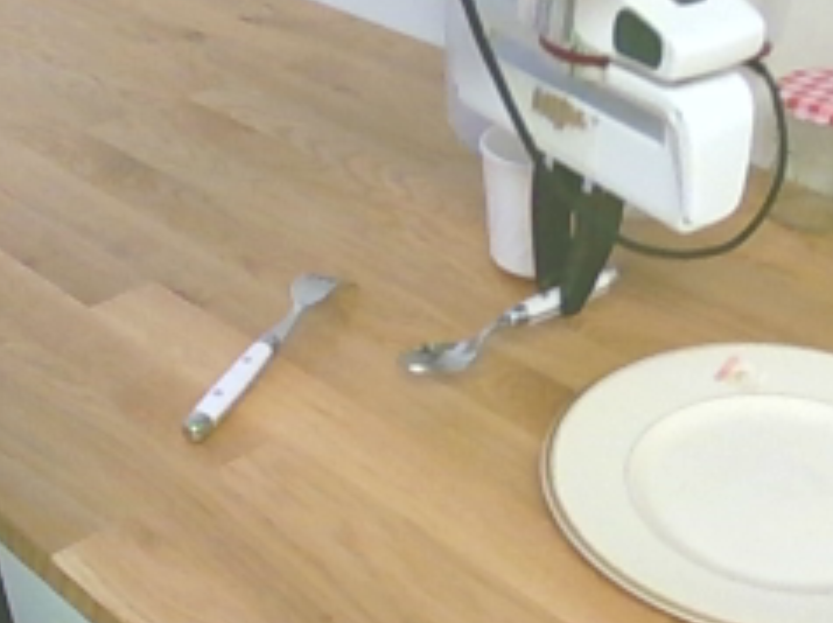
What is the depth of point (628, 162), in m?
0.712
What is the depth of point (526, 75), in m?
0.751
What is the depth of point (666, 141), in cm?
68.5
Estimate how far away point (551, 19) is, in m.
0.683
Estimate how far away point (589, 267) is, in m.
0.793
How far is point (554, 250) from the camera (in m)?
0.800
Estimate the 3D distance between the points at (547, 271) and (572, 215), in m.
0.045
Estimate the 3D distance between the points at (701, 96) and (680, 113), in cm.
1.5
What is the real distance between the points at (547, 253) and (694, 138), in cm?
15.4
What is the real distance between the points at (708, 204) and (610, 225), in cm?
9.4
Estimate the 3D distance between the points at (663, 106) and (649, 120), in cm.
2.6
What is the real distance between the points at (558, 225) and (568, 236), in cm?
1.2
